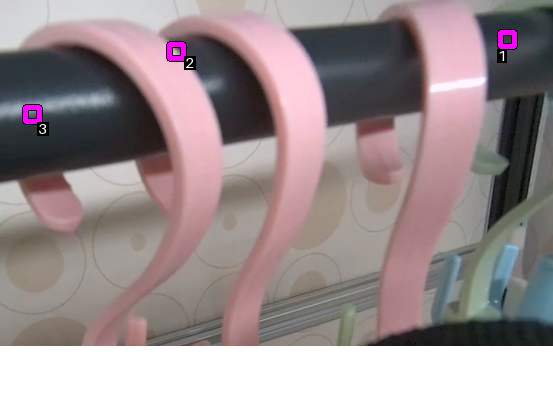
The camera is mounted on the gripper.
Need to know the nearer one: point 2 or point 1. point 2
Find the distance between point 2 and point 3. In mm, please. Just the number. 25
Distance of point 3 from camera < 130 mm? Yes.
